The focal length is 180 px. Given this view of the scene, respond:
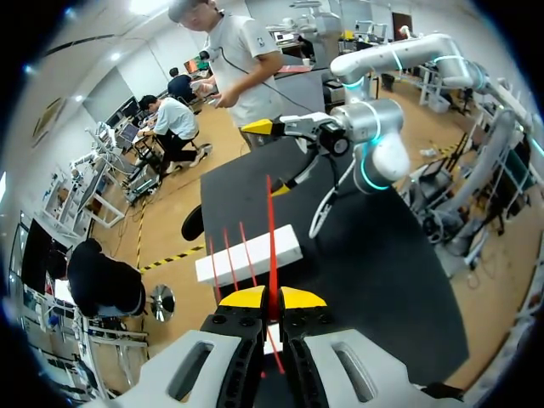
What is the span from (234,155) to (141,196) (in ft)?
5.442

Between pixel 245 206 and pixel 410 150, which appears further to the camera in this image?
pixel 410 150

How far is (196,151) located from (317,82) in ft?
5.432

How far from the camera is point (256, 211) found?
2.032ft

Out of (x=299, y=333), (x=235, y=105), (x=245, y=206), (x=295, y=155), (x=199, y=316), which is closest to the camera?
(x=299, y=333)

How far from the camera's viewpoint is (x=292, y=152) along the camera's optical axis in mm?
728

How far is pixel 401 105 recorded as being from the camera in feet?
6.434

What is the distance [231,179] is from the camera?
0.731m

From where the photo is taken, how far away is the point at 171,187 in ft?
6.884

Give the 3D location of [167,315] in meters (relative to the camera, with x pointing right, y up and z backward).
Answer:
(-0.996, -0.971, -1.226)

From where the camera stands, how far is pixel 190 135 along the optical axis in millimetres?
1811

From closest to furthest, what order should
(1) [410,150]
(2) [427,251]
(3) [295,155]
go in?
(2) [427,251] → (3) [295,155] → (1) [410,150]

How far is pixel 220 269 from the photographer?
42.1cm

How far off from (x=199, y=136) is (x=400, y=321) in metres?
3.163

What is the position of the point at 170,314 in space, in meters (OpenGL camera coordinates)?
(-0.963, -0.954, -1.229)

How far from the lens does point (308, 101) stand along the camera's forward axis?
5.170 feet

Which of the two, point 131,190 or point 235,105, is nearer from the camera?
point 235,105

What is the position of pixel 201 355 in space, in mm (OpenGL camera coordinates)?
(-33, -64, -55)

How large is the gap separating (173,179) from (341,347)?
259.3cm

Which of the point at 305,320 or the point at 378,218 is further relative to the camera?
the point at 378,218

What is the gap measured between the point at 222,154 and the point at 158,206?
1082mm

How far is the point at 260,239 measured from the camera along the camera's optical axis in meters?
0.440

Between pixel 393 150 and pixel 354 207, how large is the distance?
0.265m
